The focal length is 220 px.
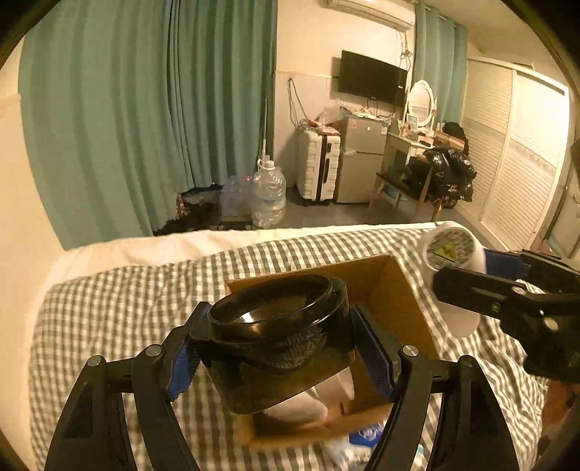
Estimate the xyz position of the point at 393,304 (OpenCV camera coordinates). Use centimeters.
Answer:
(15.5, 7.9, 27.9)

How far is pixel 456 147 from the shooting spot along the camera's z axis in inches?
61.82

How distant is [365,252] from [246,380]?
0.388m

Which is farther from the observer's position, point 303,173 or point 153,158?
point 303,173

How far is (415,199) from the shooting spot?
129.4cm

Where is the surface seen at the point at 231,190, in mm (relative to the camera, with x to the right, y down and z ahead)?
(-410, -464, 1722)

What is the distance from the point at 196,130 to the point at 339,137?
1.310 metres

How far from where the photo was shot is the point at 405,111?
1702mm

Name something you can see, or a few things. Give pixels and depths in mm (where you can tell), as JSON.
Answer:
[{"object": "suitcase", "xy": [319, 167], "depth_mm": 1715}, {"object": "hair dryer", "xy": [453, 254]}, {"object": "black jar-like container", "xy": [276, 341], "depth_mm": 76}, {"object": "open cardboard box", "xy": [406, 286], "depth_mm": 250}]

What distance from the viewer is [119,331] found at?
0.898 ft

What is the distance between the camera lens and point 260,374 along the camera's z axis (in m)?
0.077

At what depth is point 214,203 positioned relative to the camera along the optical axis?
1870mm

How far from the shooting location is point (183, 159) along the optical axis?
1.879m

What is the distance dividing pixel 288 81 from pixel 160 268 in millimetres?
1971

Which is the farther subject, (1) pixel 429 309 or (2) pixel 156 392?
(1) pixel 429 309

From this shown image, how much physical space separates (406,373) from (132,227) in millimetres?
1374

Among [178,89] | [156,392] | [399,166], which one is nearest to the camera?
[156,392]

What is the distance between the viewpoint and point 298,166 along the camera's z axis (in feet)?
6.470
